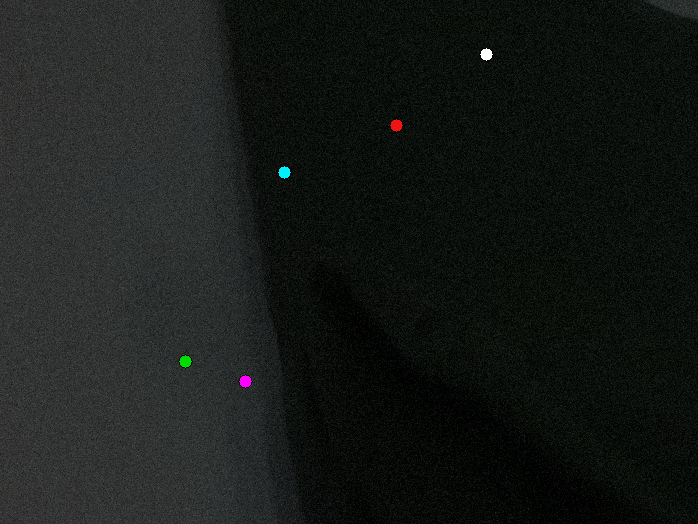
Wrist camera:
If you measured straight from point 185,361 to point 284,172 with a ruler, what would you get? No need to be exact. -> around 79 millimetres
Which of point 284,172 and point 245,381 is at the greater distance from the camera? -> point 284,172
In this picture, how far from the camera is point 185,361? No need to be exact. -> around 278 millimetres
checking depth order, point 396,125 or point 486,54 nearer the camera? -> point 396,125
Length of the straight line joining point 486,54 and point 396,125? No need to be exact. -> around 73 millimetres
